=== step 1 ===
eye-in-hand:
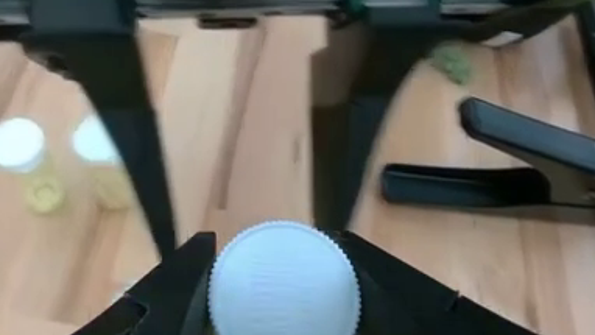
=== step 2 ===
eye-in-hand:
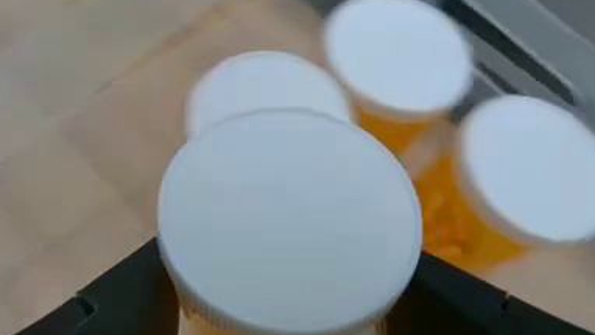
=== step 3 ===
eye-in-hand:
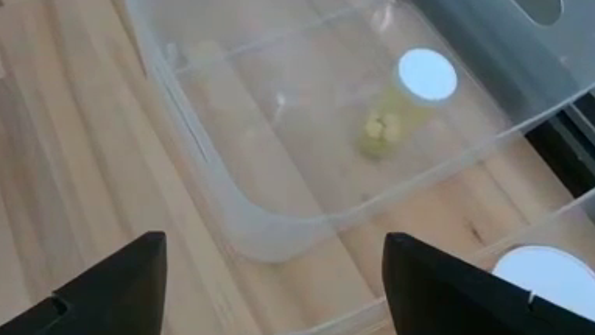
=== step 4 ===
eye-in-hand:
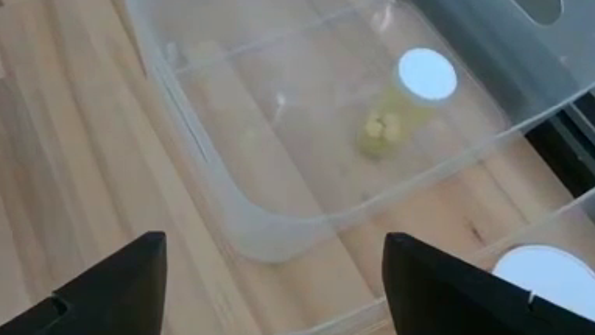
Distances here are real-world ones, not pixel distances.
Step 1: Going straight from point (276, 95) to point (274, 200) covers 76 millimetres.
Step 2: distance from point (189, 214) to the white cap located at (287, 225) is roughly 16 millimetres
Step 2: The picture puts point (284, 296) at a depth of 76 millimetres.
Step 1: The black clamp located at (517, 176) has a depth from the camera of 307 millimetres.
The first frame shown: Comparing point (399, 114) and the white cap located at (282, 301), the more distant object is point (399, 114).
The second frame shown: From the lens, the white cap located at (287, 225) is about 82 millimetres away.
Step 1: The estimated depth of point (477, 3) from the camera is 145 millimetres.
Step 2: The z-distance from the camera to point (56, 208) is 183 millimetres.
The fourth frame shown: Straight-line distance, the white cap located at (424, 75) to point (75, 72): 183 millimetres.
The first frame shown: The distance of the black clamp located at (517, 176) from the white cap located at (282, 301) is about 257 millimetres.
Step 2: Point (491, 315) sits 73 millimetres from the camera.
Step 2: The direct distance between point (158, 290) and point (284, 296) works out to 21 millimetres.
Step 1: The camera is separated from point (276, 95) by 332 millimetres.
